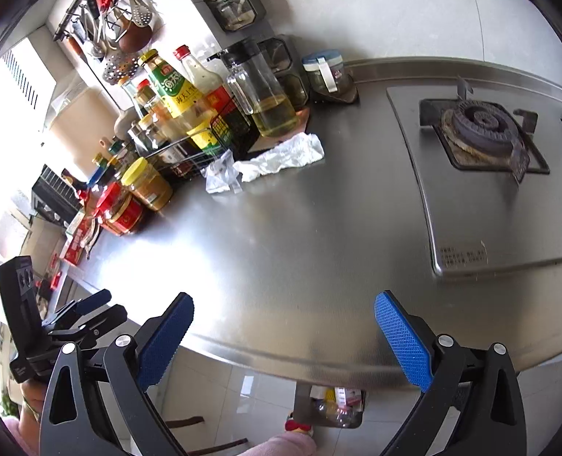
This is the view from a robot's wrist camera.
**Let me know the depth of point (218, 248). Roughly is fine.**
Approx. 30 cm.

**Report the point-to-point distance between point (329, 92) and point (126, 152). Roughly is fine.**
Approx. 50 cm.

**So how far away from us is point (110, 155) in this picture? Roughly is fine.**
Approx. 51 cm.

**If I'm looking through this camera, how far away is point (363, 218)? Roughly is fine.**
Approx. 24 cm.

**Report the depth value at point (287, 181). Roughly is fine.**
Approx. 32 cm.

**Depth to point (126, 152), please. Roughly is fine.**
Approx. 45 cm.

